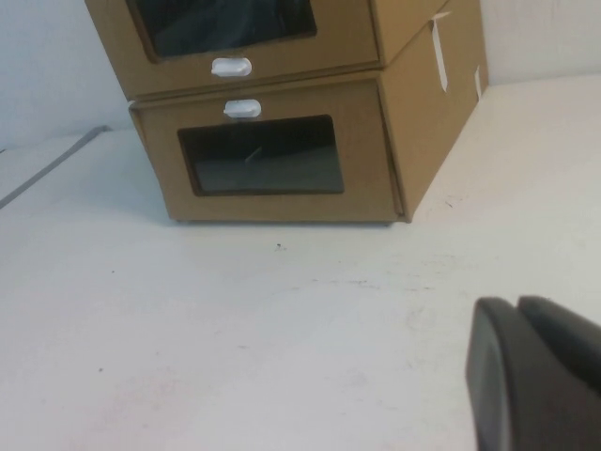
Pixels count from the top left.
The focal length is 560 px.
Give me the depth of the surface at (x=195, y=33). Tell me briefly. 19.9 in.
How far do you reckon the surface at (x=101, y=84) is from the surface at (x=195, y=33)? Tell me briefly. Straight line: 26.0 in.
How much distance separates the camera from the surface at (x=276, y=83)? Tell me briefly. About 19.5 in from the camera.
